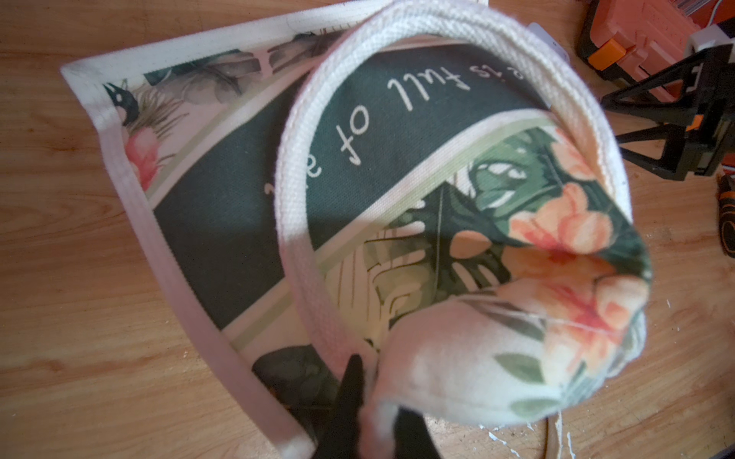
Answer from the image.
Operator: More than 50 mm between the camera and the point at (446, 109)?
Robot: Yes
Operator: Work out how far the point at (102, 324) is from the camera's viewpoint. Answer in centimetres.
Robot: It's about 20 cm away.
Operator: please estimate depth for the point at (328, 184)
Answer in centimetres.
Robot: It's roughly 13 cm from the lens.
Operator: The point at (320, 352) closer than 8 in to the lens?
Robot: Yes
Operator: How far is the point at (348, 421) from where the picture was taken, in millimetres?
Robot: Somewhere near 66 mm.
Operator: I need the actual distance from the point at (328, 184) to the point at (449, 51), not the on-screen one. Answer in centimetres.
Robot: Around 9 cm.
